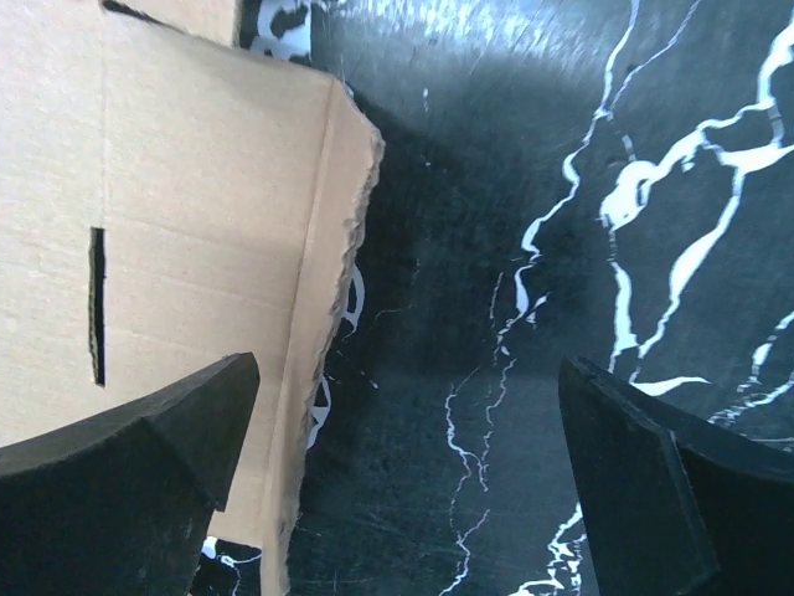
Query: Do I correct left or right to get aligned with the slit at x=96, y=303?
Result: left
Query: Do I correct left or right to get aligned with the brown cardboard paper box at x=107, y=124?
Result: left
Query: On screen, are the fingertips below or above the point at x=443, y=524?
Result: above
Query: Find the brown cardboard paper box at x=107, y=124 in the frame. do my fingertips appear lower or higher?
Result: lower
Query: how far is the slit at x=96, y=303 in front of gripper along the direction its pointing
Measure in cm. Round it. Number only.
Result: 3
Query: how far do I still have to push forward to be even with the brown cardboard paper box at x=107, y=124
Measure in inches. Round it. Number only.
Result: 2
